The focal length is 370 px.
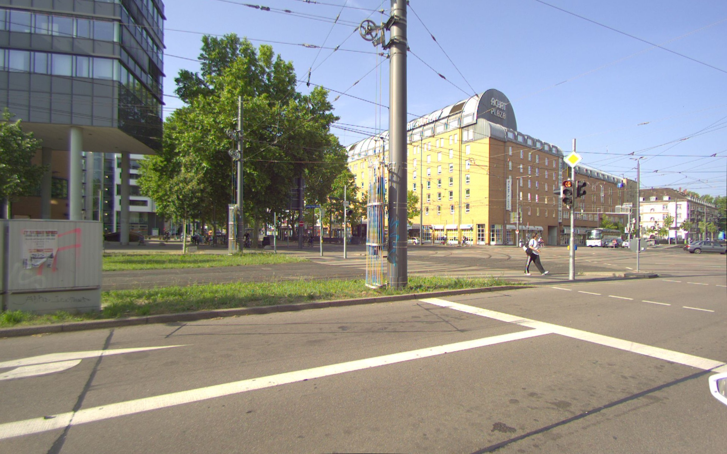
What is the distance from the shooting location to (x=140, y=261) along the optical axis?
17.5m

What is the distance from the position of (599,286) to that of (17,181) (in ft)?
71.8

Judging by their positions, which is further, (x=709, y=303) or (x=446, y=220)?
(x=446, y=220)

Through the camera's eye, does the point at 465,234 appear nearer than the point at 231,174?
No

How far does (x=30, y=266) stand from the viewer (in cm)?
578

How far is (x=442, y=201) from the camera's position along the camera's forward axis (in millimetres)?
78238

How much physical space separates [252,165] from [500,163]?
52.3 m

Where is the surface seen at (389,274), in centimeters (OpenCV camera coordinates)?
(53, 101, 875)

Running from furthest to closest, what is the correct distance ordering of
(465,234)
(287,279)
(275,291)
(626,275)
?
(465,234) > (626,275) > (287,279) > (275,291)

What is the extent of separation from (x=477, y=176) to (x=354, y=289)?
6703 cm

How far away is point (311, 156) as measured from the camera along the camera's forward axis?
38820 millimetres

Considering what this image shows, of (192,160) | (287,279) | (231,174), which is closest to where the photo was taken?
(287,279)

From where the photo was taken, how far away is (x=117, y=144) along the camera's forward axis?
38.8 m

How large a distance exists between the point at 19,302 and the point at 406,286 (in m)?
7.27

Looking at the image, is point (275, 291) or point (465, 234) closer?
point (275, 291)

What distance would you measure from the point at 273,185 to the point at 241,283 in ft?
104

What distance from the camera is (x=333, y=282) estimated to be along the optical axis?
10892 millimetres

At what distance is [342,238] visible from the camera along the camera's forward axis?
5937 cm

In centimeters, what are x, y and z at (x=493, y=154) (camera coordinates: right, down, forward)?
(2389, -1356, 7025)

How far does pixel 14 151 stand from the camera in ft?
51.0

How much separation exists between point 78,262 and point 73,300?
597 millimetres

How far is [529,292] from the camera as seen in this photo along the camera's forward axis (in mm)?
8799

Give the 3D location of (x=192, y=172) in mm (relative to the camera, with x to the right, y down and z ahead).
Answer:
(-13665, -4345, 29262)
